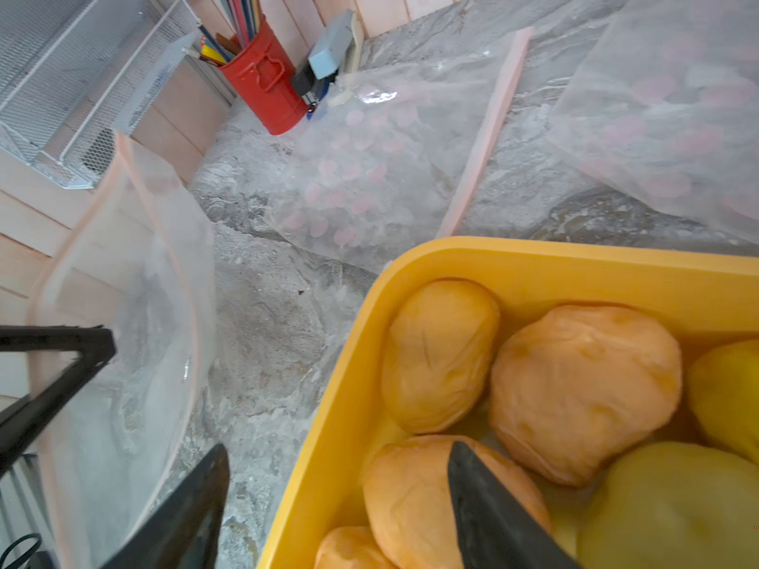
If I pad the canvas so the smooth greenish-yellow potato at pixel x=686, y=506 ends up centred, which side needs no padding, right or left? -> Left.
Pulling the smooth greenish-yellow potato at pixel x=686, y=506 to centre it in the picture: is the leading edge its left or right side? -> Left.
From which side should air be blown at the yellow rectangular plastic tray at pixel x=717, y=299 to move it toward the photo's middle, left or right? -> Right.
